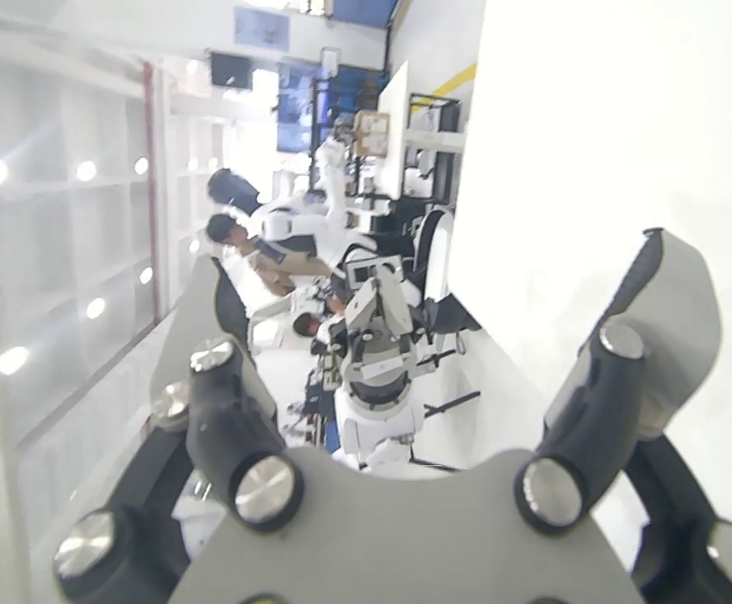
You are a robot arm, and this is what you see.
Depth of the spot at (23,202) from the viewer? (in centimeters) 436.2 centimeters
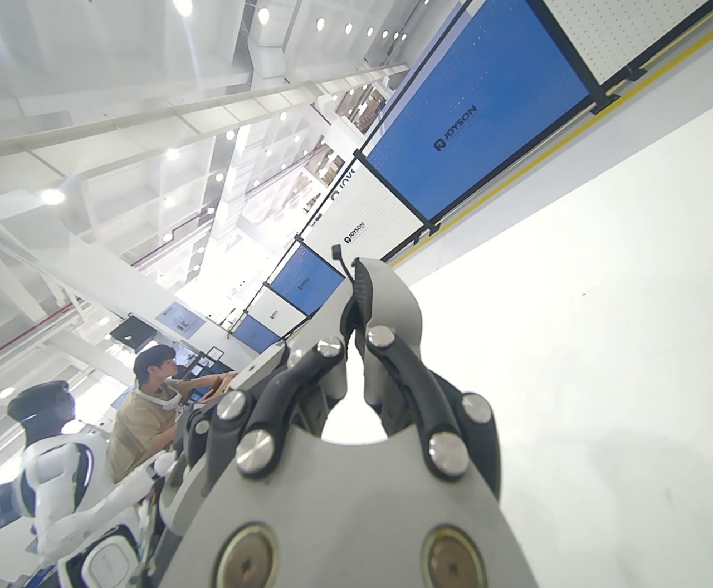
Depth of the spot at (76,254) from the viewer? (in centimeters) 444.0 centimeters
